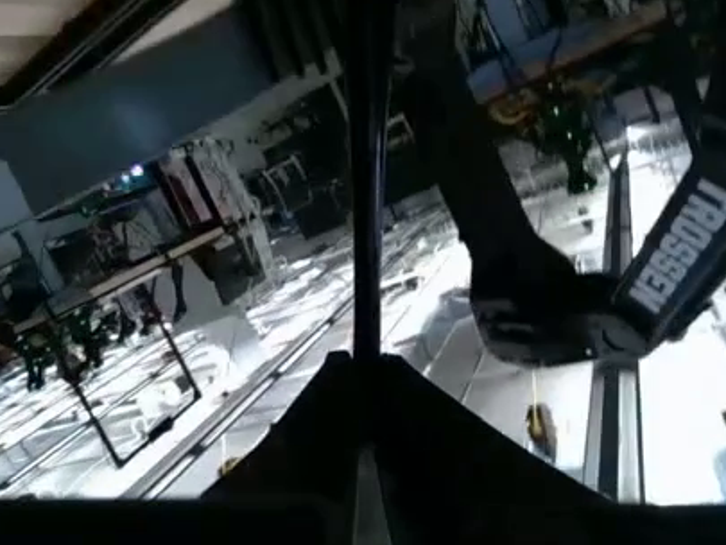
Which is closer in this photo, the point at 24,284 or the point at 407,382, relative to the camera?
the point at 407,382

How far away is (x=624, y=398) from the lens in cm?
291.8

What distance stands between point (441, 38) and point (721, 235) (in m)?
0.214

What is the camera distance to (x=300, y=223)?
504.9 centimetres

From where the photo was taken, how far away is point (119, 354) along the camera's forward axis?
137.84 inches

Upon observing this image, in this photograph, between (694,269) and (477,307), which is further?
(477,307)

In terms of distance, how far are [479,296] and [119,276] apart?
3183mm

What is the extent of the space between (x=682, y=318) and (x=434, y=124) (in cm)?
20.0

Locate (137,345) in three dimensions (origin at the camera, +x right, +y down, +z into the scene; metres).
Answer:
(-1.439, 0.461, 3.598)

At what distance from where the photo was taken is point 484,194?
0.429 metres

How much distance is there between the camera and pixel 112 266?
11.072ft

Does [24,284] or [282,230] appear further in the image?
[282,230]

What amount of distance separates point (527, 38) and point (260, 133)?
3.426 meters

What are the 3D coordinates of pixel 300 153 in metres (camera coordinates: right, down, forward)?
(-0.554, -1.030, 5.047)

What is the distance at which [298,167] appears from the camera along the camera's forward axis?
16.527 feet

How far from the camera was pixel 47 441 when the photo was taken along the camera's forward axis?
3440 millimetres

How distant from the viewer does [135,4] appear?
19.16 inches
